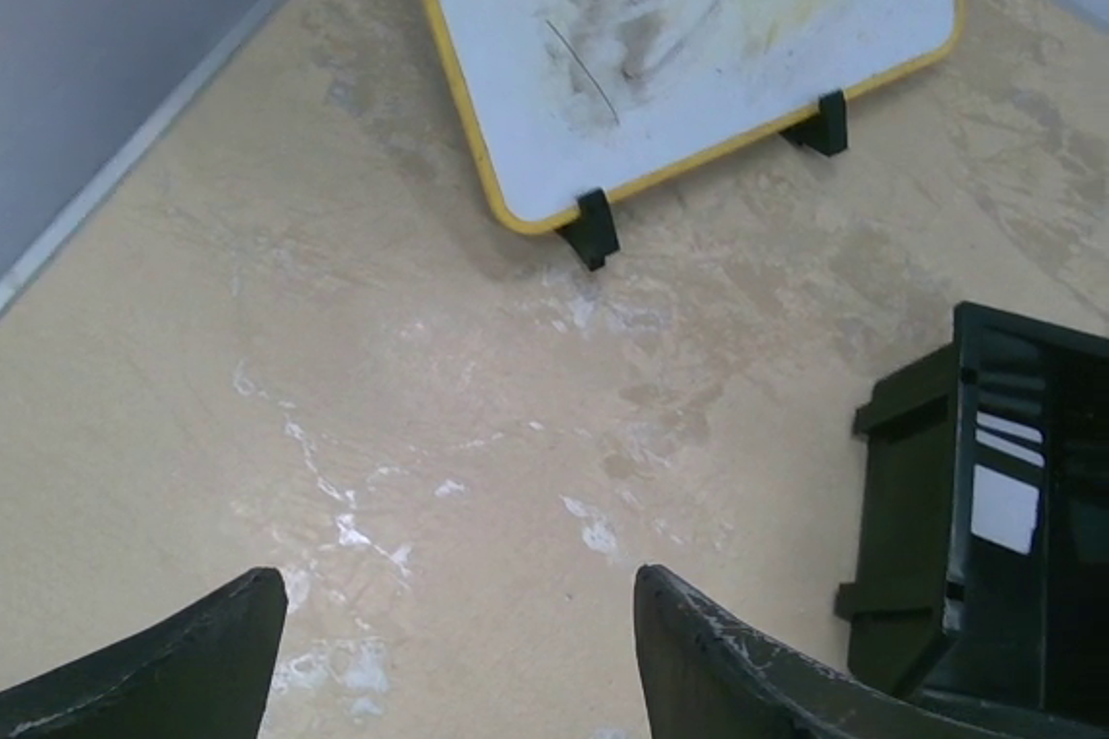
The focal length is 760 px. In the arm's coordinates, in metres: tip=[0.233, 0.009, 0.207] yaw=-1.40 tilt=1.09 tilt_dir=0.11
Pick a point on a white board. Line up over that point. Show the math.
White board: at (722, 63)
Spot straight below the gripper: (425, 623)
Offset right in the image ≈ 0.136 m
Offset up in the image ≈ 0.263 m
Image right, in the arm's axes = (cos(yaw), sin(yaw)) = (cos(-1.40), sin(-1.40)) = (0.170, -0.985)
Image up, in the arm's axes = (-sin(yaw), cos(yaw)) = (0.985, 0.170)
Move = offset right × image right + offset up × image up = 0.136 × (0.170, -0.985) + 0.263 × (0.985, 0.170) = (0.282, -0.089) m
Goal = tip + move = (0.233, 0.009) + (0.282, -0.089) = (0.515, -0.080) m
Distance to move = √(0.282² + (-0.089)²) = 0.296 m
Lined up before the move (within 0.02 m)? 0.296 ≥ 0.02, so no
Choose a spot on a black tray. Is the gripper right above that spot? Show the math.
Black tray: at (1013, 509)
Spot straight below the gripper: (425, 623)
Offset right in the image ≈ 0.291 m
Offset up in the image ≈ 0.054 m
Image right, in the arm's axes = (cos(yaw), sin(yaw)) = (cos(-1.40), sin(-1.40)) = (0.170, -0.985)
Image up, in the arm's axes = (-sin(yaw), cos(yaw)) = (0.985, 0.170)
Move = offset right × image right + offset up × image up = 0.291 × (0.170, -0.985) + 0.054 × (0.985, 0.170) = (0.103, -0.277) m
Goal = tip + move = (0.233, 0.009) + (0.103, -0.277) = (0.336, -0.268) m
Distance to move = √(0.103² + (-0.277)²) = 0.296 m
Lined up (within 0.02 m)? 0.296 ≥ 0.02, so no
